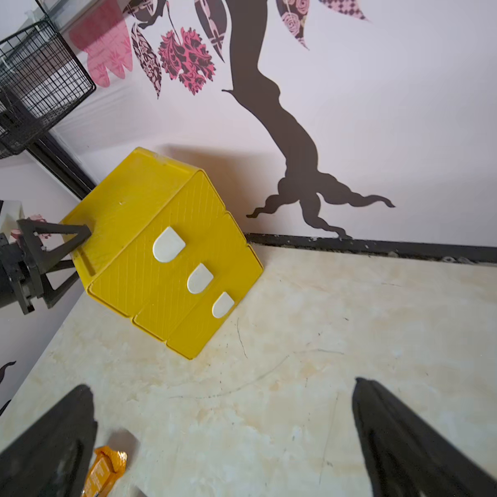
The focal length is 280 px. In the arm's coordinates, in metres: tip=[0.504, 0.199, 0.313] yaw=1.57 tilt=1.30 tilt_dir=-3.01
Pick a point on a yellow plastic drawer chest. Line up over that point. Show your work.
Yellow plastic drawer chest: at (167, 263)
Going straight down, the gripper lands: below the image
Error right in the image ≈ -0.139 m
Error up in the image ≈ 0.200 m
Image right, in the arm's axes = (cos(yaw), sin(yaw)) = (cos(1.57), sin(1.57)) = (0.001, 1.000)
Image up, in the arm's axes = (-sin(yaw), cos(yaw)) = (-1.000, 0.001)
Move = error right * image right + error up * image up = -0.139 * (0.001, 1.000) + 0.200 * (-1.000, 0.001) = (-0.200, -0.139) m
New position = tip + move = (0.504, 0.199) + (-0.200, -0.139) = (0.304, 0.060) m
Distance to move = sqrt((-0.200)^2 + (-0.139)^2) = 0.244 m
Lined up to begin with (within 0.02 m)? 0.244 >= 0.02, so no
